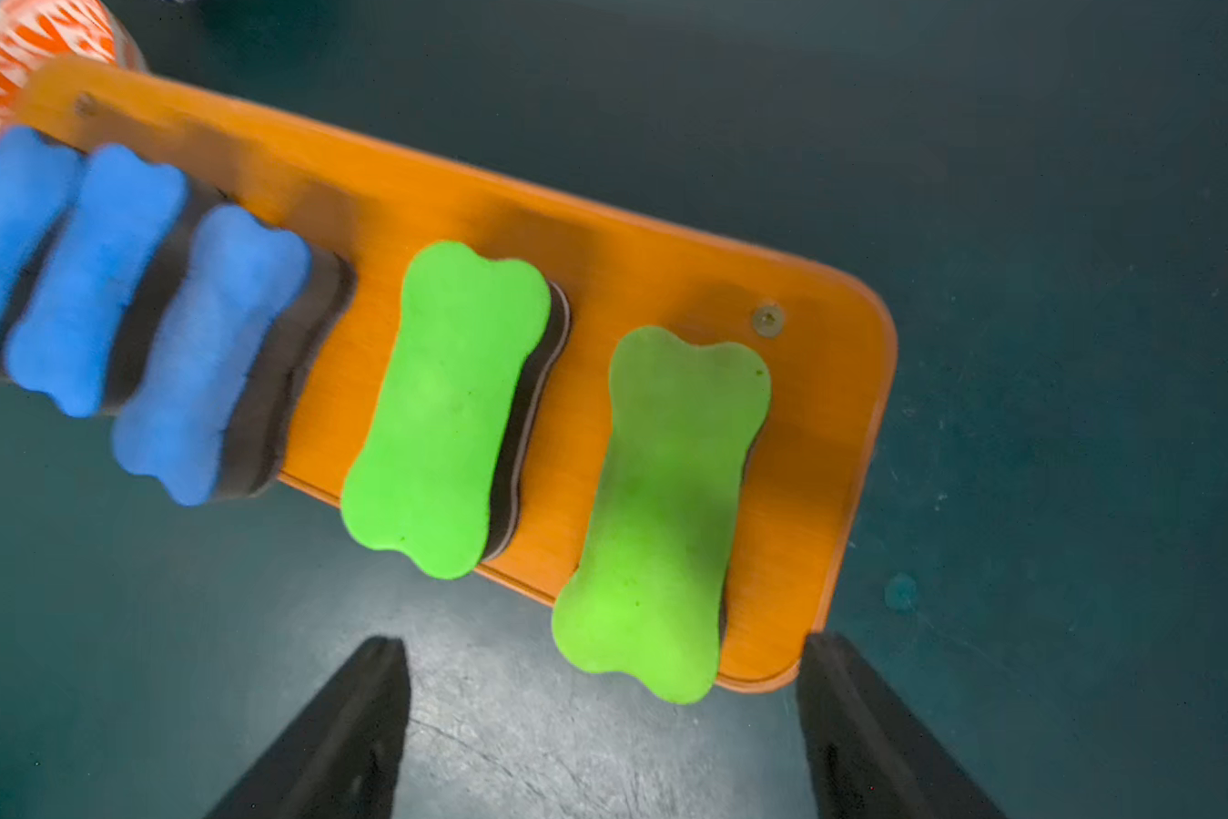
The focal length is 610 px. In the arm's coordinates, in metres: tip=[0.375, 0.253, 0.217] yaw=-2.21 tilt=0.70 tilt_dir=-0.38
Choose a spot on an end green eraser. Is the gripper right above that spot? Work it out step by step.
End green eraser: pixel (660, 517)
Going straight down, the gripper lands at: (641, 629)
Gap right in the image ~ 0.004 m
Gap up in the image ~ 0.022 m
Image right, in the arm's axes = (cos(yaw), sin(yaw)) = (cos(-2.21), sin(-2.21)) = (-0.597, -0.803)
Image up, in the arm's axes = (-sin(yaw), cos(yaw)) = (0.803, -0.597)
Move = gap right * image right + gap up * image up = 0.004 * (-0.597, -0.803) + 0.022 * (0.803, -0.597) = (0.015, -0.016) m
New position = tip + move = (0.375, 0.253) + (0.015, -0.016) = (0.390, 0.237) m
Length of the move = sqrt(0.015**2 + (-0.016)**2) = 0.022 m
Lined up (within 0.02 m)? 0.022 >= 0.02, so no
